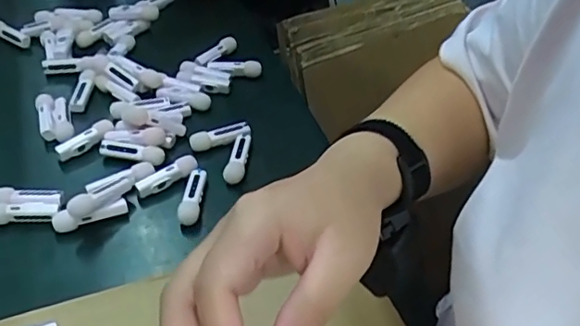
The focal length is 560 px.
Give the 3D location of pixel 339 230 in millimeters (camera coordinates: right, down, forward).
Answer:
(23, 32, 264)

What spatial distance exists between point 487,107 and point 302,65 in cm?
42.4

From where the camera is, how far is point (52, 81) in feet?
2.257

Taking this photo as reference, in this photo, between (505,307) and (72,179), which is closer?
(505,307)

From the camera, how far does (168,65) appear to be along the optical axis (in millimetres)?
873

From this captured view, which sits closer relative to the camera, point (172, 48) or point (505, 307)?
point (505, 307)

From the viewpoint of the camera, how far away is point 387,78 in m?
0.843

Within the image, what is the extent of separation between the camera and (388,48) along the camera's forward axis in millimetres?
834

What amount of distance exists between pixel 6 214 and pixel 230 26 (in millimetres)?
533

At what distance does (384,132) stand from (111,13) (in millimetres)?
509

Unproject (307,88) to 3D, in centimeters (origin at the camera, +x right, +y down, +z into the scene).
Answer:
(2.4, -10.4, 78.2)

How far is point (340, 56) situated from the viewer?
0.805m

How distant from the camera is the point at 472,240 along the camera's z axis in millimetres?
334

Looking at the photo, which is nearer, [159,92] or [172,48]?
[159,92]

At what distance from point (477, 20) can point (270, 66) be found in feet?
1.096

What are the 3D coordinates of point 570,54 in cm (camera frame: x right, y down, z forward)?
(13.9, -5.4, 28.1)

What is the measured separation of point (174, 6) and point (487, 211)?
0.588 metres

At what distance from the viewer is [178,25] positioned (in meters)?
0.820

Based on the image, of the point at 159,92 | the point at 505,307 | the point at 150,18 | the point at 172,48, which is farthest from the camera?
the point at 172,48

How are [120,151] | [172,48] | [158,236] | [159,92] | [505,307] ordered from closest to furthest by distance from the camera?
[505,307]
[158,236]
[120,151]
[159,92]
[172,48]

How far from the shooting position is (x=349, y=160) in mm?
319

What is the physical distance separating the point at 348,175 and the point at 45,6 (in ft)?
2.130

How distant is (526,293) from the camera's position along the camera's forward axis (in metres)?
0.276
